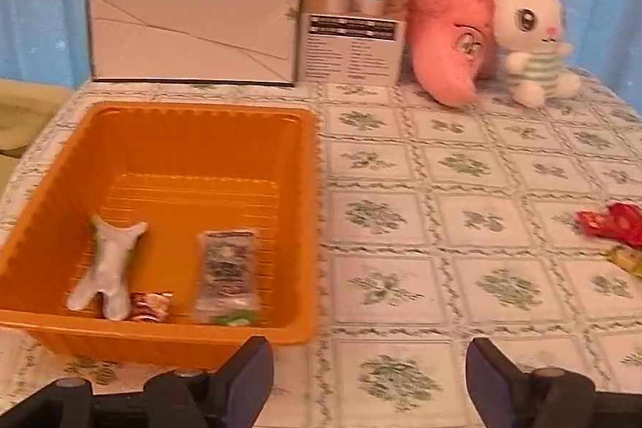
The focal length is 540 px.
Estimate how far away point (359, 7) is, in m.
0.638
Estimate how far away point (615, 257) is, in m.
0.465
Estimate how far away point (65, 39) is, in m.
1.053
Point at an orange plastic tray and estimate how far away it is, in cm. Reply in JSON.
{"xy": [186, 169], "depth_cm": 48.6}
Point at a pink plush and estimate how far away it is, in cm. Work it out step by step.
Location: (451, 9)
Edge pixels: (408, 28), (493, 28)
Size in the image = 493 − 408 = 85 px
True size ≈ 11.4 cm
Distance = focal length × true size ÷ size in the image = 540 × 11.4 ÷ 85 = 72.4 cm
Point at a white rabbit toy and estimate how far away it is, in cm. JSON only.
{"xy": [528, 16], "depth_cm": 64.6}
